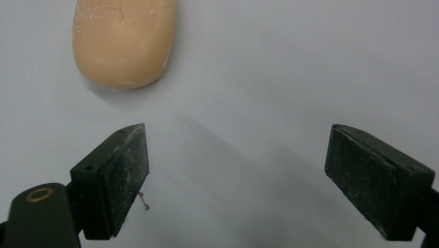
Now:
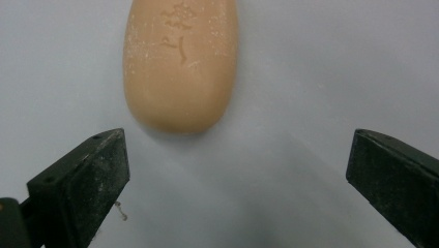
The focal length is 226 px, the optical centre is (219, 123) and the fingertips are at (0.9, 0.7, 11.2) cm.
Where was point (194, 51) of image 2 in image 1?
[131, 10]
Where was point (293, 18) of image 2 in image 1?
out of view
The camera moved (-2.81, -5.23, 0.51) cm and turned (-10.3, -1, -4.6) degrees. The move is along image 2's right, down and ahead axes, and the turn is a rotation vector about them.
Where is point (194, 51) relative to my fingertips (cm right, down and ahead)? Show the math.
In image 1: (131, 10)
Lens distortion: small
Corrected for the turn = (131, 10) rotated by (10.3, 1, 4.6) degrees = (137, -53)
Shift in y = -53 - 51 = -104 px
Pixels from centre = -53 - 123 = -176 px
Depth = (focal length * move down - pixels from centre * move ahead) / shift = (226 * (-5.23) - (-176) * 0.51) / (-104) = (-1181.98 - (-89.76)) / (-104) = -1092.22 / (-104) = 10.5 cm
Right of the camera = (x - centre x) * depth / focal length = (194 - 219) * 10.5 / 226 = -1.2 cm
Down from the camera = (y - centre y) * depth / focal length = (51 - 123) * 10.5 / 226 = -3.3 cm
From the fingertips = (right, down, depth) - fingertips = (-1.2, -3.3, 10.5) - (0.9, 0.7, 11.2) = (-2.1, -4.0, -0.7) cm
If I closed now, would that point be between the fingertips? no
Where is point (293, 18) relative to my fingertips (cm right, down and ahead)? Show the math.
In image 1: out of view, so can't triangulate
Depth by eye: about 13.1 cm
Right of the camera: about 4.4 cm
Down from the camera: about -6.2 cm
From the fingertips = (right, down, depth) - fingertips = (4.4, -6.2, 13.1) - (0.9, 0.7, 11.2) = (3.5, -6.9, 1.9) cm
If I closed now, would that point be between the fingertips? no
